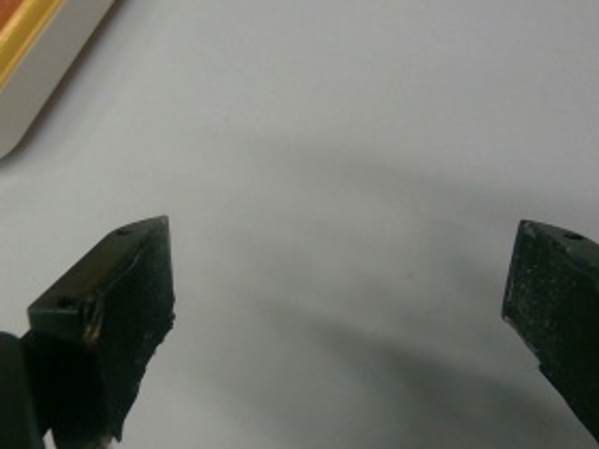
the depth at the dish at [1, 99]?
About 0.179 meters.

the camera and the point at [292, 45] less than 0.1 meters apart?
No

